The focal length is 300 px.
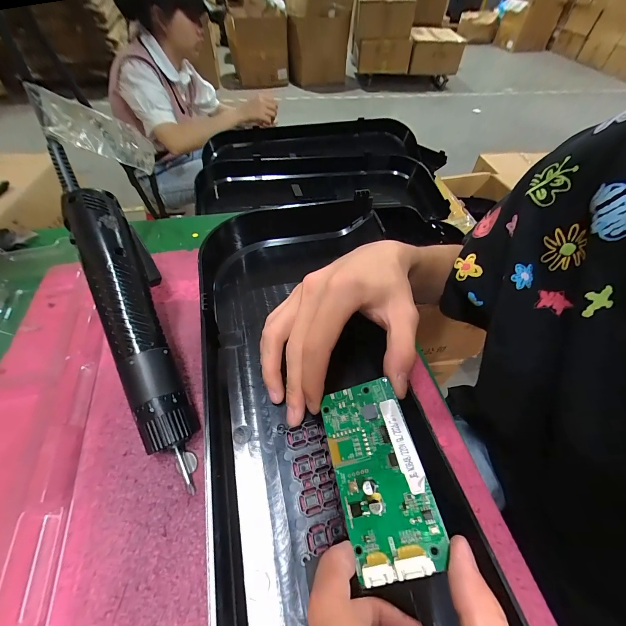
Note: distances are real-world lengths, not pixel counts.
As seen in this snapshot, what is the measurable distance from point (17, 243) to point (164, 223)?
155 millimetres

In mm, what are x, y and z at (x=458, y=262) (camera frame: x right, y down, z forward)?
(154, -54, 319)

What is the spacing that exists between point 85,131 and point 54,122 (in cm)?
1.9

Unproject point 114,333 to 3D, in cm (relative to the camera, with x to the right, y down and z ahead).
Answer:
(-13.2, 1.4, 20.0)

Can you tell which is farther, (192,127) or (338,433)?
(192,127)

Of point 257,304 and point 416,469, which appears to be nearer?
point 416,469

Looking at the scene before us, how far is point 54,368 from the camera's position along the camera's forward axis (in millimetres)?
235

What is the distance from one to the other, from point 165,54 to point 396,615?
4.852 feet

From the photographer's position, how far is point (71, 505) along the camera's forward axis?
0.602 feet

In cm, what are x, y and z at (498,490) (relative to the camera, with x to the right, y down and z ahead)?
(19.9, 19.0, 32.2)

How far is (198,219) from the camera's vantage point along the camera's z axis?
380 millimetres

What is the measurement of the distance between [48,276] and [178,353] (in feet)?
0.574

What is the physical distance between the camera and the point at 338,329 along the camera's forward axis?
0.632 ft

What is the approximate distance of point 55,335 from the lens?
255mm

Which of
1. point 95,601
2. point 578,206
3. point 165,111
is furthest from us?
point 165,111

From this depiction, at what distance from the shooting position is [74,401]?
22.3 centimetres

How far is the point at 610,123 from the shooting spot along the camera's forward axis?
0.209 metres

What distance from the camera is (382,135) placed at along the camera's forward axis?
735 millimetres

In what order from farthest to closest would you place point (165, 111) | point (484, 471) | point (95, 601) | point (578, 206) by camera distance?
1. point (165, 111)
2. point (484, 471)
3. point (578, 206)
4. point (95, 601)

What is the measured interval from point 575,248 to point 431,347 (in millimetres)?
554

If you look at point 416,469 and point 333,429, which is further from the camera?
point 333,429

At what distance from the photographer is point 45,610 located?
15.4 cm

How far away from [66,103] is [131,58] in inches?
41.51
